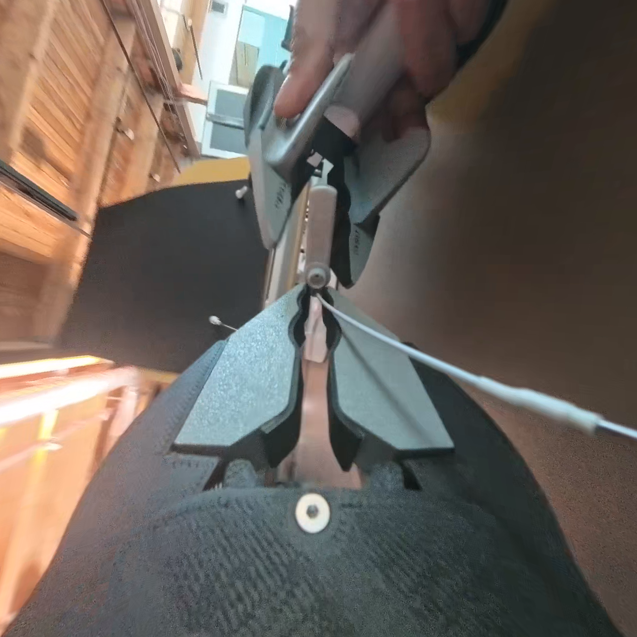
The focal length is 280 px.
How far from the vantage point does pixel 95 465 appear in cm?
479.0

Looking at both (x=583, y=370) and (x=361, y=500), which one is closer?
(x=361, y=500)

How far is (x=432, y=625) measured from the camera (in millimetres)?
39

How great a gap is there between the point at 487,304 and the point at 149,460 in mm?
145

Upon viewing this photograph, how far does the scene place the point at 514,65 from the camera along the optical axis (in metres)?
0.141

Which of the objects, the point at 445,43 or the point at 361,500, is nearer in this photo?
the point at 361,500

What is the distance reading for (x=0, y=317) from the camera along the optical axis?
2.951 meters

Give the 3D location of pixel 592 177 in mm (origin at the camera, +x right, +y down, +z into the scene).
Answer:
(96, -50, 99)

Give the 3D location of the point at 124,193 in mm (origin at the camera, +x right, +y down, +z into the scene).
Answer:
(-3318, -2167, 4820)

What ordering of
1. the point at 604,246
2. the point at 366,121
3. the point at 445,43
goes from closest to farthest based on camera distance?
the point at 604,246 < the point at 445,43 < the point at 366,121

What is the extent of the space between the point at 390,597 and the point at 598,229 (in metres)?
0.121

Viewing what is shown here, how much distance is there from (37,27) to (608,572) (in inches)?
178.57

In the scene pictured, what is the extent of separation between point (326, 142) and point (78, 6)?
5461mm

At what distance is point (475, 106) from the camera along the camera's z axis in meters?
0.166

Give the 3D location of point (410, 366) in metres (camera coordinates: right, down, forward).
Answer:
(0.028, 0.014, 0.086)

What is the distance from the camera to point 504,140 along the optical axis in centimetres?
14.1

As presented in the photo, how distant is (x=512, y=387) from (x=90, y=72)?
5.660 m

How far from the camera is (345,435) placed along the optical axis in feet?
0.233

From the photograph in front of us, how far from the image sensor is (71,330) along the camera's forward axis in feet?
1.655

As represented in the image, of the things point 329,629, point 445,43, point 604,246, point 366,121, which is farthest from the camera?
point 366,121

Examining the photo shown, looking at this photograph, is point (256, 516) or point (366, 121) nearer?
point (256, 516)

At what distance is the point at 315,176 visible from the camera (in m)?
0.314

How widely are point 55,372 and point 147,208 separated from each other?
4.139 meters
